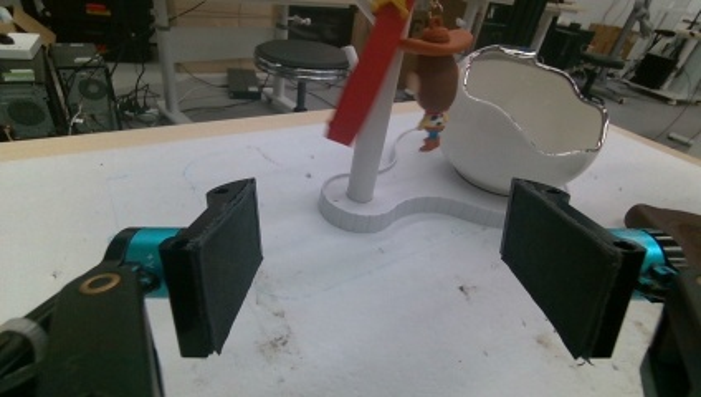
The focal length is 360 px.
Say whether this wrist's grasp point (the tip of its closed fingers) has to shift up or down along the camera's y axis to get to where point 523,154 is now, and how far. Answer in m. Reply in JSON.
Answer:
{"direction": "up", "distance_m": 0.039}

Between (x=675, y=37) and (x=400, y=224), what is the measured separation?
4.392 meters

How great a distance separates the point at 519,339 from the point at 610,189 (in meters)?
0.274

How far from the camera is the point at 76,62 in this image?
4.188 feet

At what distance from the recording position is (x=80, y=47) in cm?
138.9

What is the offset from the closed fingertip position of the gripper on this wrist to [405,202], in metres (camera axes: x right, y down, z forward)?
(0.033, -0.004, 0.164)

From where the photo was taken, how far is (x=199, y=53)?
1.797 metres

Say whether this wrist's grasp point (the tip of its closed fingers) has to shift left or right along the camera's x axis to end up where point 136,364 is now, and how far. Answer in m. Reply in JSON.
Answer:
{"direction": "left", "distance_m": 0.037}

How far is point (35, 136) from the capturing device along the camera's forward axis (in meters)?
1.126

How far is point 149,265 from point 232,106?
2.063 m

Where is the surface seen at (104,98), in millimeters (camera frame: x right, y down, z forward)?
(-921, -376, 1334)

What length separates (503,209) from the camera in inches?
11.35

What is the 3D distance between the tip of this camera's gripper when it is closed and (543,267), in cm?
4.7

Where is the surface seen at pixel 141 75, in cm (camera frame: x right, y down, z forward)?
(-117.4, -69.1, 199.6)

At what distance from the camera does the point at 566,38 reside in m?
2.933

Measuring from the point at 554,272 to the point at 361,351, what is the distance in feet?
0.402

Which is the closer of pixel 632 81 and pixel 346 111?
pixel 346 111

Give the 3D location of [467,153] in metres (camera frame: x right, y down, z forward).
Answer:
(0.091, -0.036, 0.283)

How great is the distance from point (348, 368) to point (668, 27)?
177.39 inches

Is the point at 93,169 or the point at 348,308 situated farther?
the point at 93,169

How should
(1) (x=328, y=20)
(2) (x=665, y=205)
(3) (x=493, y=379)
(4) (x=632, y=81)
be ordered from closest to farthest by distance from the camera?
1. (3) (x=493, y=379)
2. (2) (x=665, y=205)
3. (1) (x=328, y=20)
4. (4) (x=632, y=81)

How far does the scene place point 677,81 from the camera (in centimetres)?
322.0

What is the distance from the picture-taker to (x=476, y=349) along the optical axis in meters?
0.193

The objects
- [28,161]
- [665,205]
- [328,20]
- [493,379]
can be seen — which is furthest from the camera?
[328,20]

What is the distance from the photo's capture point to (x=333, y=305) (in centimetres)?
20.3

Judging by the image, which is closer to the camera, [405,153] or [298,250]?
[298,250]

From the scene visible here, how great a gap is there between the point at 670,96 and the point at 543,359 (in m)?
4.267
